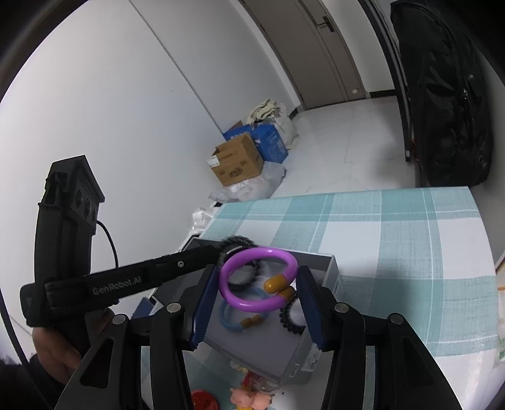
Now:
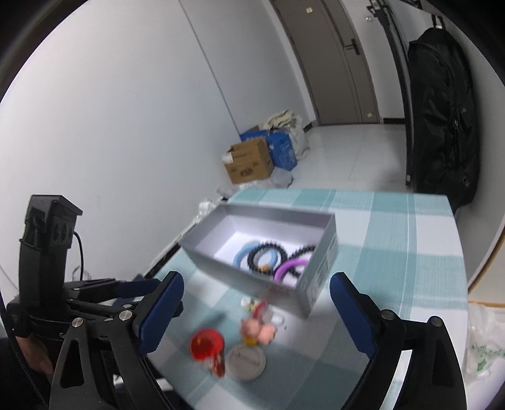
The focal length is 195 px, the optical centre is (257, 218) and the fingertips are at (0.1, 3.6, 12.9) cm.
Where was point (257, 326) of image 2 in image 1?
[249, 399]
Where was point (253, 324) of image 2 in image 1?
[244, 397]
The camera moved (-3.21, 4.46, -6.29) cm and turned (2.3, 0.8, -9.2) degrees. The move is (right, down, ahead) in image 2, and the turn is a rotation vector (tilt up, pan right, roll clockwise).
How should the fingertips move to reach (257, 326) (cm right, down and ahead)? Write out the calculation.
Match in image 1: (249, 399)
Lens distortion: too large to triangulate
Depth ~ 16.4 cm
Right of the camera ~ 0.0 cm
Down from the camera ~ 10.2 cm
From the fingertips = (right, down, depth) - fingertips = (0.0, 10.2, 16.4) - (0.1, 3.6, 12.9) = (-0.1, 6.6, 3.5) cm
Would the fingertips close on that exact spot? no
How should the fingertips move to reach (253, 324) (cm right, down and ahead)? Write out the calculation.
Match in image 1: (244, 397)
Lens distortion: too large to triangulate
Depth ~ 16.6 cm
Right of the camera ~ -0.4 cm
Down from the camera ~ 10.0 cm
From the fingertips = (right, down, depth) - fingertips = (-0.4, 10.0, 16.6) - (0.1, 3.6, 12.9) = (-0.5, 6.4, 3.7) cm
Would the fingertips close on that exact spot? no
